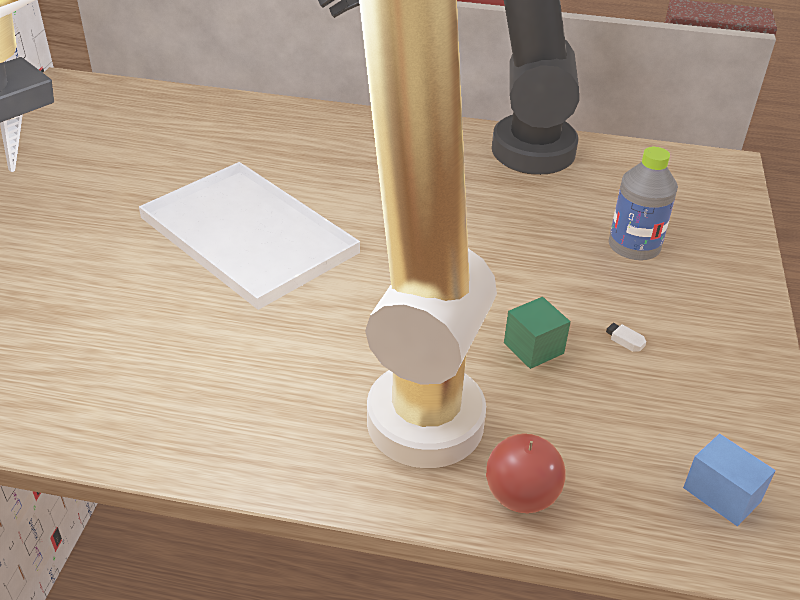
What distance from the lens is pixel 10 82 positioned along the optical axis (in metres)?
0.874

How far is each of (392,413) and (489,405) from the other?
0.115m

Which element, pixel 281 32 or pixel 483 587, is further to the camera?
pixel 483 587

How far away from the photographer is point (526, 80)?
1182mm

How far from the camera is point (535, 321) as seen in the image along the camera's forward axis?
963 mm

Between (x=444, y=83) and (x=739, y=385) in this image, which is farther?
(x=739, y=385)

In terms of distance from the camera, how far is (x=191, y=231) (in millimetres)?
1140

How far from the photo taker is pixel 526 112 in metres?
1.212

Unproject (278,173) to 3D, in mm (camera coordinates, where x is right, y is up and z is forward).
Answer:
(-166, 173, 1250)

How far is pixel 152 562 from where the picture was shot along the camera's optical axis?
5.868ft

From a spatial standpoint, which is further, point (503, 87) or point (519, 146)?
point (503, 87)

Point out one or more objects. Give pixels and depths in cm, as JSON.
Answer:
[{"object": "cube", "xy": [536, 332], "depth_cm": 95.0}, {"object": "bottle", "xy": [644, 207], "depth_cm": 107.5}]

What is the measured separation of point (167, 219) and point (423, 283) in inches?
20.47

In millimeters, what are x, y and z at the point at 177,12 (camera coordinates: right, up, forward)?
(-375, 485, 1540)

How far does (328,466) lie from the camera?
0.869m

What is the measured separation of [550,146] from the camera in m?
1.256

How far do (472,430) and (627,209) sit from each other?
0.382m

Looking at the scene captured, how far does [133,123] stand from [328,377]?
0.602 metres
